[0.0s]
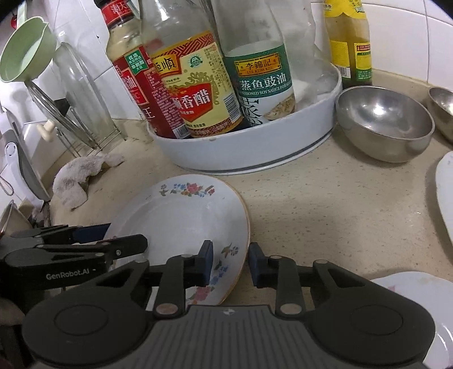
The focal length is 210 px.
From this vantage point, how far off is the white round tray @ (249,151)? About 20.2 cm from the camera.
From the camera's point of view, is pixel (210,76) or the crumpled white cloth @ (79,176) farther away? The crumpled white cloth @ (79,176), it's more distant.
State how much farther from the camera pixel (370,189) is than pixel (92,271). 5.2 cm farther.
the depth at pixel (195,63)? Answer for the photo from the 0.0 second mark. Roughly 15.2 cm.
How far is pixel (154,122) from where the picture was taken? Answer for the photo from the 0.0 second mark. Pixel (154,122) sits about 23.0 cm away.
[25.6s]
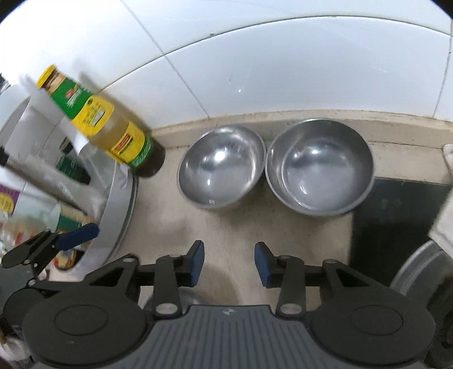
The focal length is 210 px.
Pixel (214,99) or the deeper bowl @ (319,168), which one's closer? The deeper bowl @ (319,168) is closer to the camera.
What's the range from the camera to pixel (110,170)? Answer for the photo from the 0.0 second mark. Around 36.6 cm.
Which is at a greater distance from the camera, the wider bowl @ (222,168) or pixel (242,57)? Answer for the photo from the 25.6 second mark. The wider bowl @ (222,168).
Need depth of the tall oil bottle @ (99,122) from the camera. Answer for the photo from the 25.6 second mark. I'd estimate 25.0 cm.
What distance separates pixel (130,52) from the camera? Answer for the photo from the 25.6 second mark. The depth is 20.3 cm.
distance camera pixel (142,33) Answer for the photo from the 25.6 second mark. I'd estimate 17.5 cm.
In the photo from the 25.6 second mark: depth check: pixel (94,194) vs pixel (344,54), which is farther The farther one is pixel (94,194).
